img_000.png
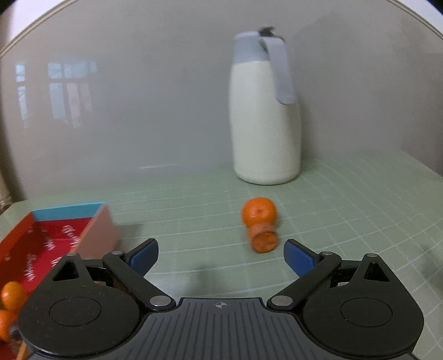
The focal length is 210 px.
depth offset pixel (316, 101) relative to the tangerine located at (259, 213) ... 17 centimeters
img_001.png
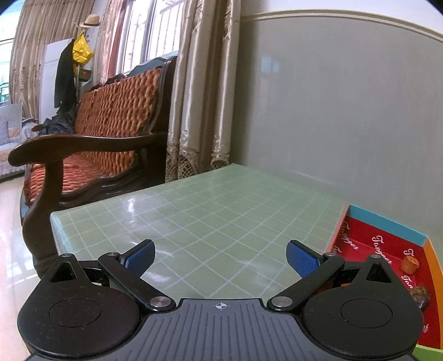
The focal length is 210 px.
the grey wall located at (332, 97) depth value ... 44 centimeters
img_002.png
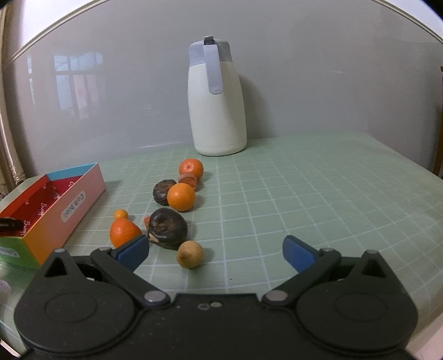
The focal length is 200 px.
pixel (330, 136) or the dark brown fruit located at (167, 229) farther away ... pixel (330, 136)
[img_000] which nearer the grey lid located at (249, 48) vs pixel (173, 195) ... the grey lid located at (249, 48)
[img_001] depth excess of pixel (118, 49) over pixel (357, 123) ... 90 centimeters
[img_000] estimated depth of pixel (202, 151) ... 43 centimeters
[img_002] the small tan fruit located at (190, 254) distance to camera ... 18 centimeters
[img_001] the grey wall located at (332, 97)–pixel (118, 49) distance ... 179 centimeters
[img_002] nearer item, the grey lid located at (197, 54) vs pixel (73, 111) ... the grey lid located at (197, 54)
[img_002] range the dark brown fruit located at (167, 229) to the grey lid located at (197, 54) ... 35 centimeters
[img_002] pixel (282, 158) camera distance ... 40 centimeters
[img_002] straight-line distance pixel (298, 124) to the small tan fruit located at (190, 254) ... 49 centimeters
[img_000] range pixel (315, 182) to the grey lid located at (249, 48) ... 25 centimeters
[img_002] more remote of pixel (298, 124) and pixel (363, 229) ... pixel (298, 124)
